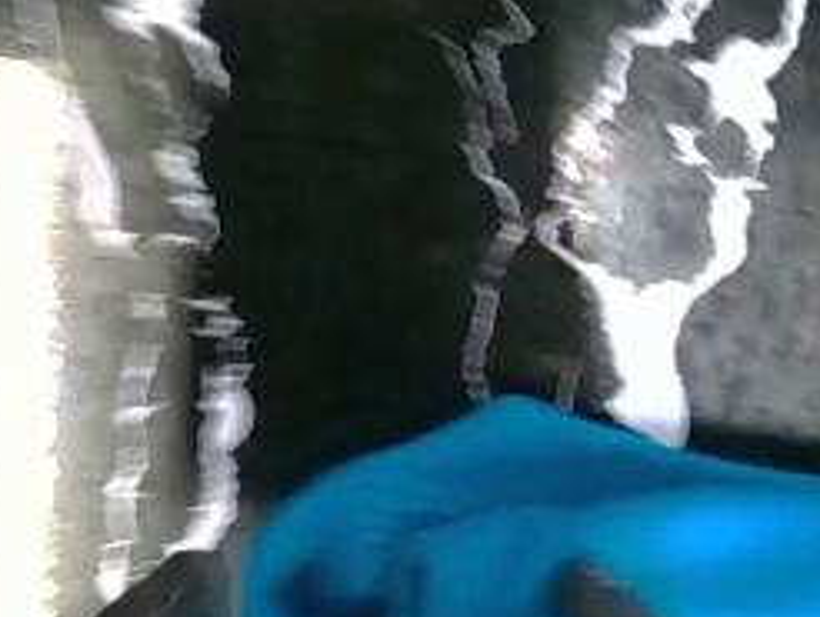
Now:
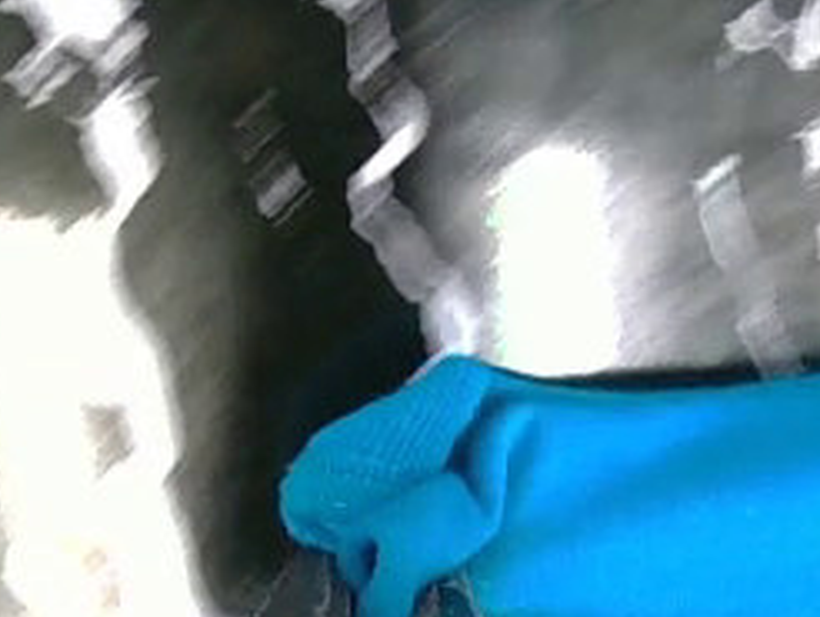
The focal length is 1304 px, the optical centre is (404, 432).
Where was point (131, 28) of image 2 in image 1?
[768, 131]
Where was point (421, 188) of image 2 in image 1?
out of view
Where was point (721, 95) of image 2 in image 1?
out of view
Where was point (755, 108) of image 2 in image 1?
out of view
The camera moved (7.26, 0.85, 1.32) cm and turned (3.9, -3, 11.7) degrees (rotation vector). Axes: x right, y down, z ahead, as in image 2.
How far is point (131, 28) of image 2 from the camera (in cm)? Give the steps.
Same point in image 1: (768, 131)
Lens distortion: small
Corrected for the turn = (768, 131) rotated by (-3.9, 3, -11.7) degrees = (776, 145)
Disparity in x = 776 - 131 = 645 px
Pixels from centre = 776 - 404 = 372 px
Depth = (focal length * move right - pixels from centre * move ahead) / disparity = (1304 * 7.26 - 372 * 1.32) / 645 = (9467.04 - 491.04) / 645 = 8976 / 645 = 13.9 cm
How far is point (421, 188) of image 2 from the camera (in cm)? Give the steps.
Same point in image 1: out of view, so can't triangulate
Depth ≈ 14.4 cm
